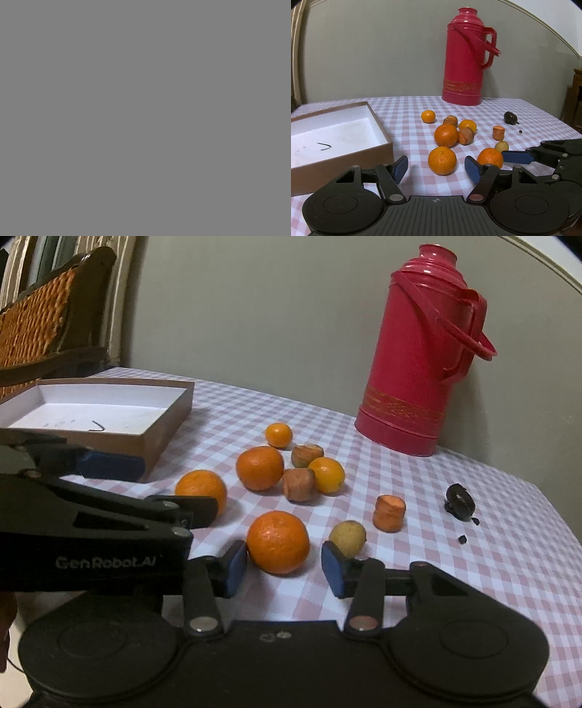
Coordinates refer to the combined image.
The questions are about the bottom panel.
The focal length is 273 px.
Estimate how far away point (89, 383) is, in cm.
33.8
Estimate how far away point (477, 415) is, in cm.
45.0
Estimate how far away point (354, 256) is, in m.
0.395
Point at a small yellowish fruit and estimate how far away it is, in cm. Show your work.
Location: (347, 537)
Opposite edges: (336, 524), (361, 549)
Size in pixels = sqrt((361 - 336)^2 + (549 - 524)^2) = 35 px
Actual size: about 2.4 cm
Distance from the camera = focal length * actual size / size in pixels = 273 * 2.4 / 35 = 18.7 cm
